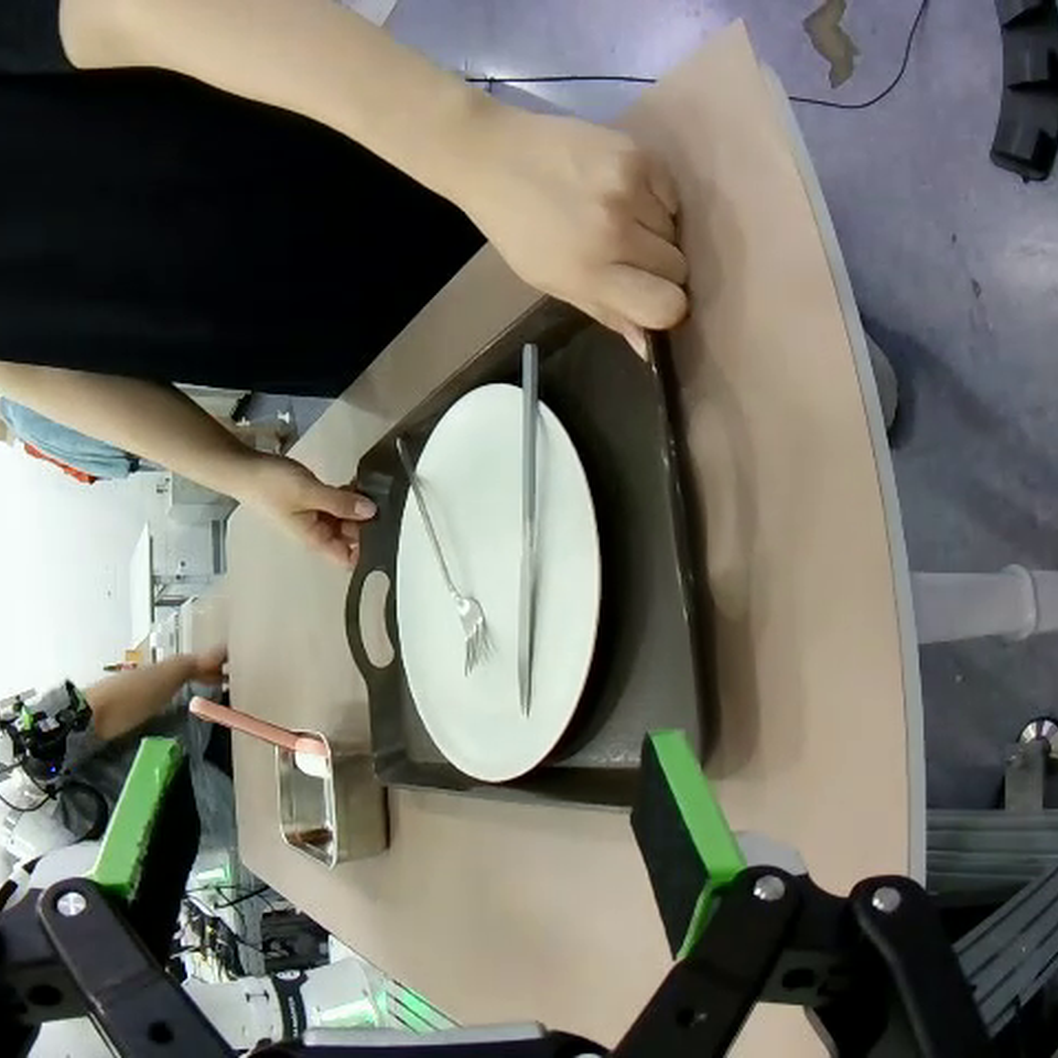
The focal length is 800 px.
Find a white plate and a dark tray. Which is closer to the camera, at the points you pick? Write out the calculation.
White plate: pixel (470, 461), depth ≈ 54.9 cm
Dark tray: pixel (613, 397), depth ≈ 43.6 cm
Depths: 43.6 < 54.9
Closer to the camera: dark tray
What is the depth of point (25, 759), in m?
1.118
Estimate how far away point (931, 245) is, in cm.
101.4
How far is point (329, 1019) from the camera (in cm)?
102.6
